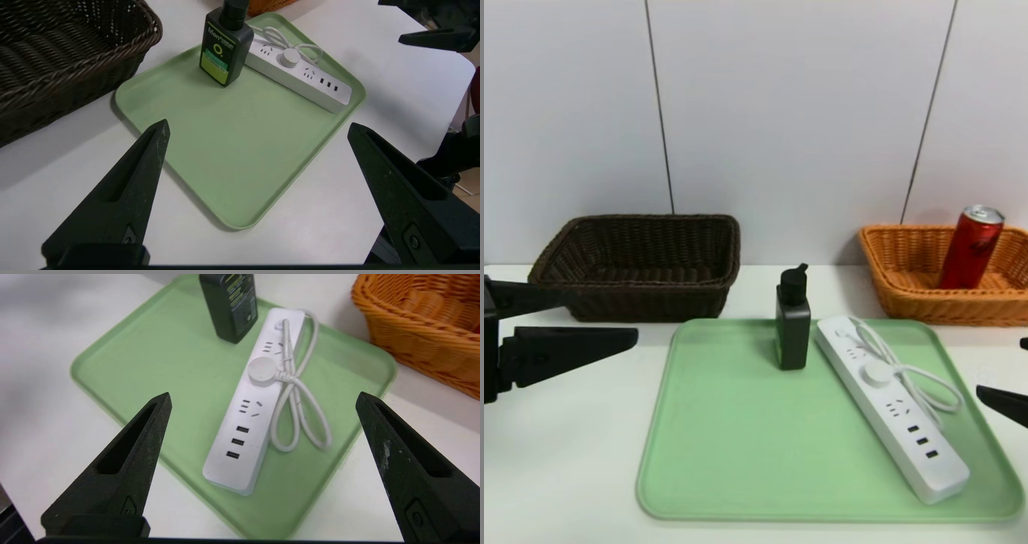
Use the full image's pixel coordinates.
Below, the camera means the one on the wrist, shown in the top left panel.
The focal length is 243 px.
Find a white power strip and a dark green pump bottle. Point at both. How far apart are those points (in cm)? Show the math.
White power strip: at (299, 75), depth ≈ 40.8 cm
Dark green pump bottle: at (225, 47), depth ≈ 32.9 cm
Difference in the image plane ≈ 12.3 cm
Depth difference = 40.8 − 32.9 = 7.9 cm
Distance = √(difference in the image plane² + depth difference²) = √(12.3² + 7.9²) = 14.6 cm
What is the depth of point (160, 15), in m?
0.443
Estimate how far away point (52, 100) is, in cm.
26.5
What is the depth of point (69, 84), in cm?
23.9
